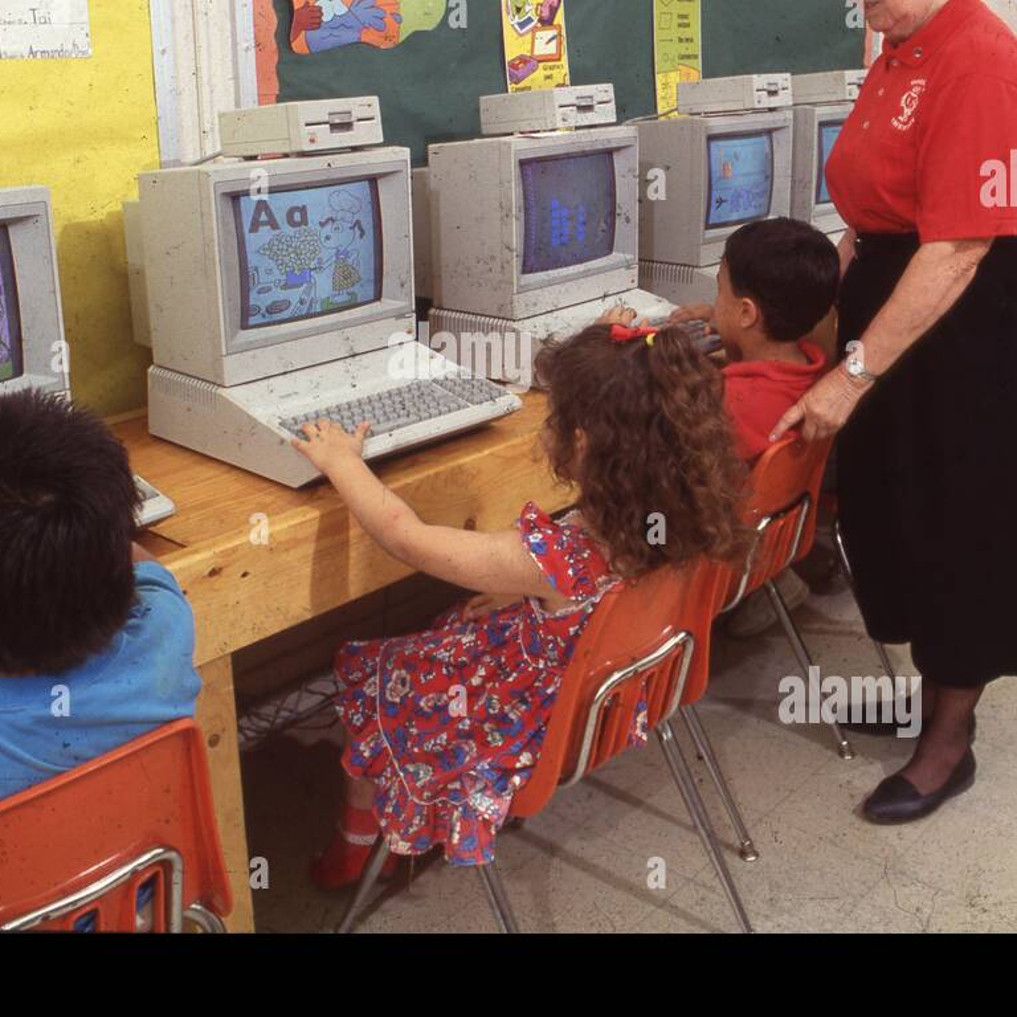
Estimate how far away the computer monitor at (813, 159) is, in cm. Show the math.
Opposite edges: (829, 103), (823, 232)
Real size ≈ 31.9 cm
Size in pixels = √((829 − 823)² + (232 − 103)²) = 129 px
Focal length ≈ 1180 px
Distance from the camera = focal length × real size / size in pixels = 1180 × 31.9 / 129 = 291.8 cm
